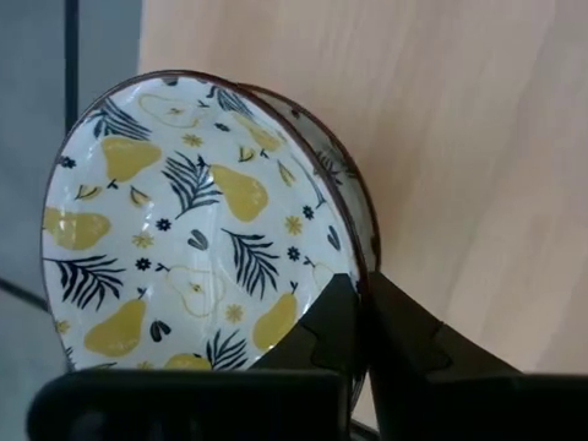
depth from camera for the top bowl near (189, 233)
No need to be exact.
About 16 cm.
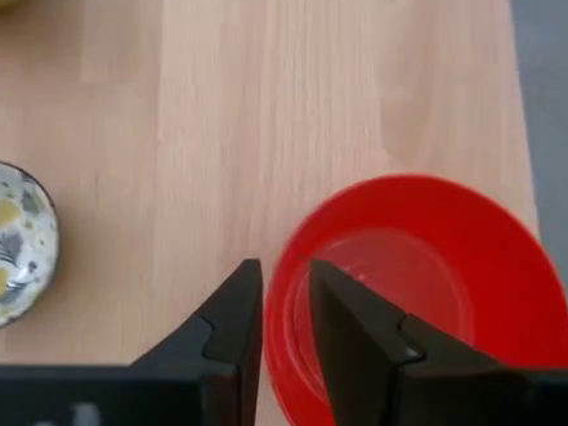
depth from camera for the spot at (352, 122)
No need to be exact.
About 23 cm.
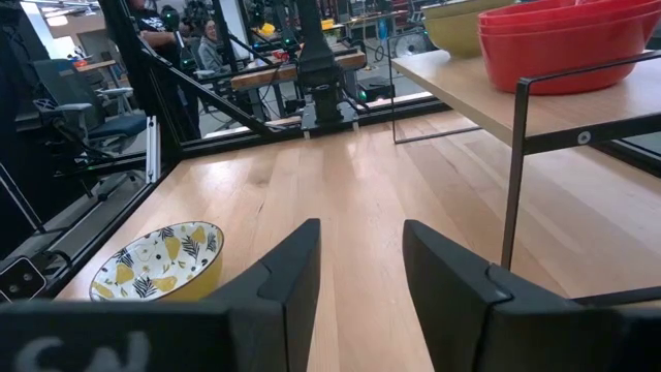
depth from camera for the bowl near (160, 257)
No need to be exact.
About 37 cm.
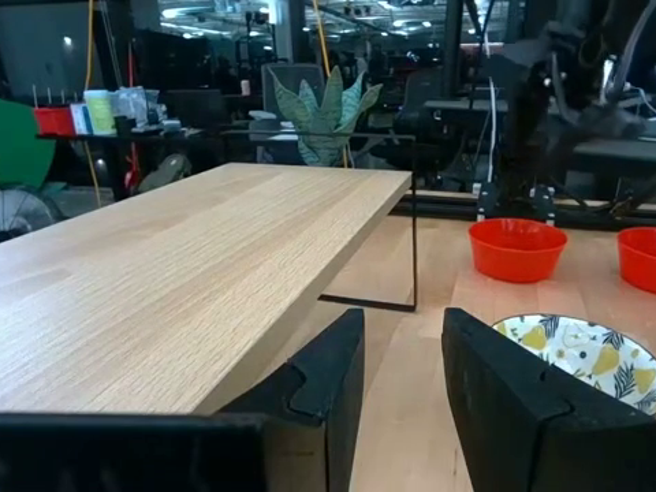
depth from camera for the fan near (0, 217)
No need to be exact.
About 270 cm.
